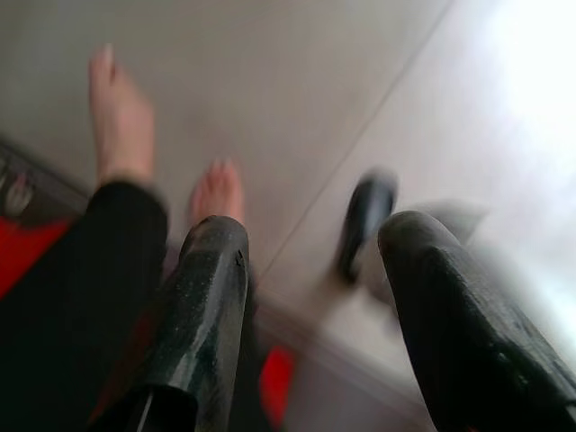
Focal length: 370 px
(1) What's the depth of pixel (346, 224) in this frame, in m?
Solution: approximately 0.642 metres
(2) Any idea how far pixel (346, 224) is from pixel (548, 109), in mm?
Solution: approximately 380 millimetres
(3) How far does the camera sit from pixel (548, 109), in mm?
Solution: approximately 596 millimetres
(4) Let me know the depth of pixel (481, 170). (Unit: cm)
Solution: approximately 61.4 centimetres
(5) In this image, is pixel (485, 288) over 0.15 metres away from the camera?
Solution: no
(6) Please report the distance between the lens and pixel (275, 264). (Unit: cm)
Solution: approximately 65.8 centimetres
